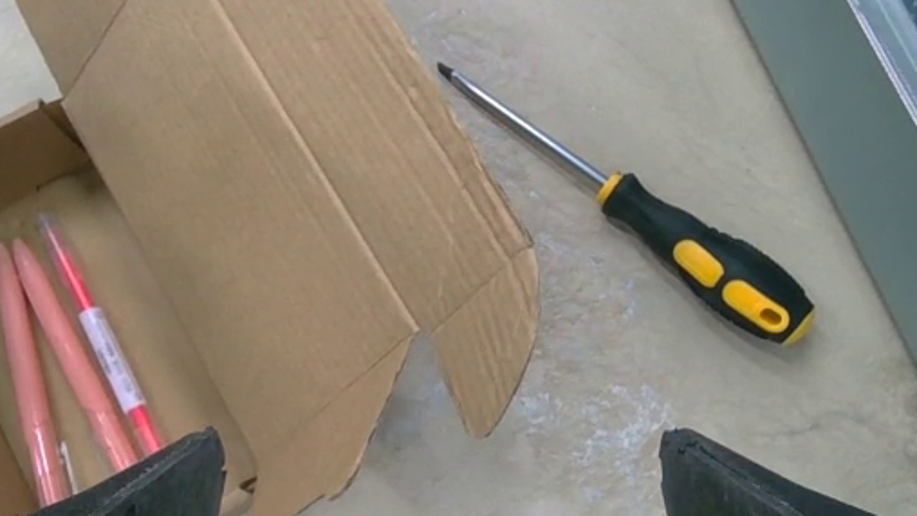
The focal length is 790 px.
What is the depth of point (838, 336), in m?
0.341
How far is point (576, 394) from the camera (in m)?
0.335
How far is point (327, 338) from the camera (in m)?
0.251
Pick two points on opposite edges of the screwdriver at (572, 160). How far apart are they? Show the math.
True size ~ 20.3 cm
Edges: (439, 64), (807, 331)
Size in the image = sqrt((807 - 439)**2 + (331 - 64)**2) = 455 px
